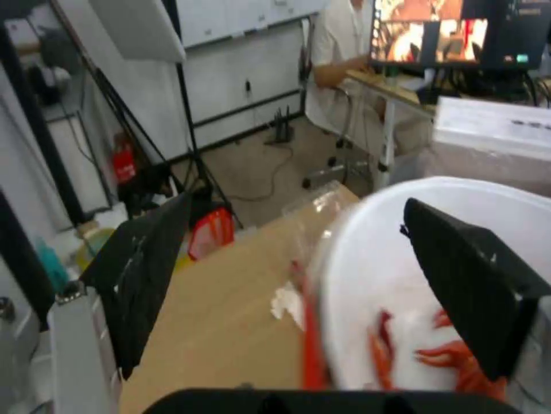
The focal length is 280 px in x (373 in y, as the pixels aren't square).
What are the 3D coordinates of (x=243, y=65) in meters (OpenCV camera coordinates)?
(-0.325, -1.094, 2.861)

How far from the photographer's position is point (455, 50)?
3.638ft

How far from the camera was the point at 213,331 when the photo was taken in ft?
1.73

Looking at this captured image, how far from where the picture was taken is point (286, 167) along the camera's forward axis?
8.630 ft

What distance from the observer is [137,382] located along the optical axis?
0.47 m

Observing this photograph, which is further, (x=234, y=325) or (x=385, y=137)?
(x=385, y=137)

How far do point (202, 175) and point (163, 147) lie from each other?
872mm

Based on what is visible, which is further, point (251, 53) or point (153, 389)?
point (251, 53)

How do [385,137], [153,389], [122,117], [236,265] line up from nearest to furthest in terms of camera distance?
[153,389], [236,265], [385,137], [122,117]

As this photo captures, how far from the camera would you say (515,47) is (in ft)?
3.47

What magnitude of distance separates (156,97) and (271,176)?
1.22m

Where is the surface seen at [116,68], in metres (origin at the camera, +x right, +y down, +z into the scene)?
(-1.365, -0.904, 2.384)

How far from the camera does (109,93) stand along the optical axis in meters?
2.21

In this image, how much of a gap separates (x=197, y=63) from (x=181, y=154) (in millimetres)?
708

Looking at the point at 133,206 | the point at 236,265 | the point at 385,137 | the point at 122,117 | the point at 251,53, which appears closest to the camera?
the point at 236,265

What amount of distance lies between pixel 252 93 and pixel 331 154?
999 millimetres

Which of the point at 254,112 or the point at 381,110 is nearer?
the point at 381,110

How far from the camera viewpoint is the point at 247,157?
282.8 centimetres

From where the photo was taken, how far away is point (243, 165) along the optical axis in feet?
8.94

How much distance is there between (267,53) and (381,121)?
5.540 ft

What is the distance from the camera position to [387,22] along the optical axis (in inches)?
44.76

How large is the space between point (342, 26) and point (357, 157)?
1023mm

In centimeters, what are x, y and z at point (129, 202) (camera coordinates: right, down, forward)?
(-103.4, -3.0, 197.0)
